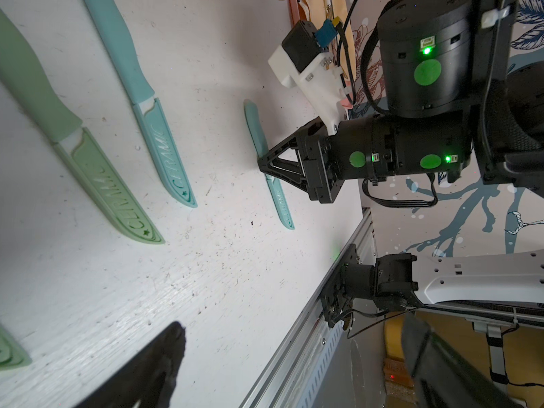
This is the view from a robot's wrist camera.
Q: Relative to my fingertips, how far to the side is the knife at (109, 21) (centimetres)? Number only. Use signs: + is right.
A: -12.6
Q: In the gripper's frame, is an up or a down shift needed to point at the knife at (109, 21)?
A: up
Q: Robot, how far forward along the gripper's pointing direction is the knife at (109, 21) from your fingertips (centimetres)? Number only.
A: 12.8
